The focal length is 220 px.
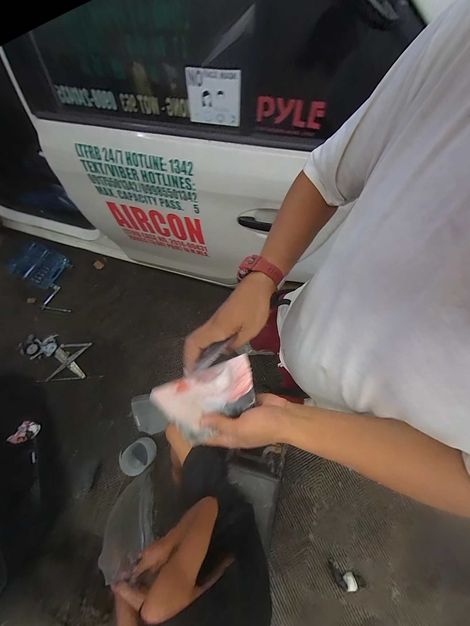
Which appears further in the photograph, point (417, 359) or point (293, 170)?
point (293, 170)

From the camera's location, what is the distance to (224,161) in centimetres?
57.2

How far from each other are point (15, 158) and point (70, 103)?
0.759 metres

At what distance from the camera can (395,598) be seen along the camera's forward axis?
3.465ft

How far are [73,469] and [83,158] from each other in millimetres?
1535

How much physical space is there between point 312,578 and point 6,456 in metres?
1.633

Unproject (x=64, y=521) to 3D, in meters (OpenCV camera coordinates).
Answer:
(-0.885, 1.083, 1.132)

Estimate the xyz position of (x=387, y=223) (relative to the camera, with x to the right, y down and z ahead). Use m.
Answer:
(0.151, -0.088, 0.214)

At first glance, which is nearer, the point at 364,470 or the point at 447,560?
the point at 364,470

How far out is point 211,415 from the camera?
0.325 m

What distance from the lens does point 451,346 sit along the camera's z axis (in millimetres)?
172

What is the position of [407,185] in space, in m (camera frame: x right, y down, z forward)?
(0.160, -0.118, 0.200)

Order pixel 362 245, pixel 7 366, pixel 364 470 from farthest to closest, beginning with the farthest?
pixel 7 366 → pixel 364 470 → pixel 362 245

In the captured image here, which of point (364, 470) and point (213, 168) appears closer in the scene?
point (364, 470)

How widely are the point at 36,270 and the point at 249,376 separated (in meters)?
1.909

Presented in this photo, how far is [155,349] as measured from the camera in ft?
4.541

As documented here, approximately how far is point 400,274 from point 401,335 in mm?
60

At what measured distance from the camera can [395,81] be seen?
217mm

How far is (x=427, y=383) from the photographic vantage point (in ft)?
0.642

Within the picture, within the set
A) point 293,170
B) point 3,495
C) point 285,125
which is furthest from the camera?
point 3,495

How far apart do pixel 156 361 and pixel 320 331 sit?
1.251m

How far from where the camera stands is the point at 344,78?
1.734 ft

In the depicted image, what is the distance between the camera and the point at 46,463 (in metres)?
1.174
